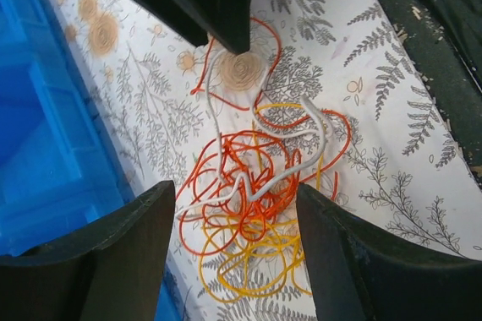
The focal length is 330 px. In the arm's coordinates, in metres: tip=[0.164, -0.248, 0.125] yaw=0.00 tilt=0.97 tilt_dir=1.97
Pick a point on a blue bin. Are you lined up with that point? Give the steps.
Blue bin: pixel (46, 181)
Where the gripper would land if lowered straight down: (309, 174)
Offset right in the picture ≈ -0.321 m
Offset up in the picture ≈ -0.023 m
Picture right, in the arm's axes = (cos(yaw), sin(yaw)) = (cos(0.00), sin(0.00)) = (1.000, 0.000)
Picture up, in the arm's axes = (-sin(yaw), cos(yaw)) = (0.000, 1.000)
Move = offset right × picture right + offset up × picture up = -0.321 × (1.000, 0.000) + (-0.023) × (0.000, 1.000) = (-0.321, -0.023) m
Goal = tip + move = (0.164, -0.248) + (-0.321, -0.023) = (-0.157, -0.271) m
Distance to move = √((-0.321)² + (-0.023)²) = 0.322 m
Lined up (within 0.02 m)? 0.322 ≥ 0.02, so no
